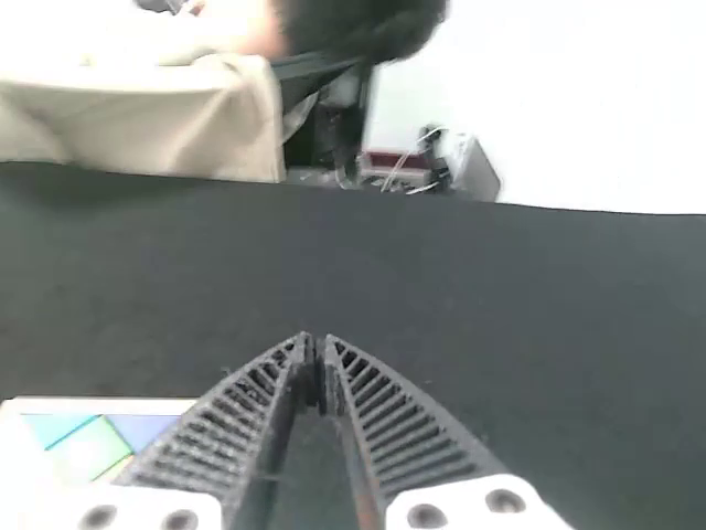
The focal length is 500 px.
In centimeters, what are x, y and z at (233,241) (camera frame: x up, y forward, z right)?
(1.4, 43.7, -9.9)

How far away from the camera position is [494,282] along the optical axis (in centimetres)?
42.5

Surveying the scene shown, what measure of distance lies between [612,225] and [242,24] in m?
0.510

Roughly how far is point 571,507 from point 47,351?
1.157ft

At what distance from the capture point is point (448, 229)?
0.470 m

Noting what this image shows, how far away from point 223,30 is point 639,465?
2.105 feet

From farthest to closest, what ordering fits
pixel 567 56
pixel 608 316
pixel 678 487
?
1. pixel 567 56
2. pixel 608 316
3. pixel 678 487

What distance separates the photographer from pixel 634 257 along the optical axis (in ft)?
1.515

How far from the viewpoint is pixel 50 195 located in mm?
466

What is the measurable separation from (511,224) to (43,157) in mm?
505

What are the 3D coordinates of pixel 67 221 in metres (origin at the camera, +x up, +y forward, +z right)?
(0.031, 0.442, -0.245)

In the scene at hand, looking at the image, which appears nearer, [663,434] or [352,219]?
[663,434]

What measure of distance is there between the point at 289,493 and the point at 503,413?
0.149m

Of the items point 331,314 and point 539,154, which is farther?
point 539,154

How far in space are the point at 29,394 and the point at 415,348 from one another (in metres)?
0.258

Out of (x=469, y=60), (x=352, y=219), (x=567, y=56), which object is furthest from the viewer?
(x=469, y=60)

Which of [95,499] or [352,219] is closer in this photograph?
[95,499]

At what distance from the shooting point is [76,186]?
1.570 feet

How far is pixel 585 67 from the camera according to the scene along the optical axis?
4.500 feet

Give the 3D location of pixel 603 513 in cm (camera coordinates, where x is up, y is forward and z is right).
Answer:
(-15.3, 29.9, 15.3)

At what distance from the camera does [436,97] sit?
1863 mm

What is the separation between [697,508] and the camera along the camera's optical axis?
0.302 metres

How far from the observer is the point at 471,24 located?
1613 mm
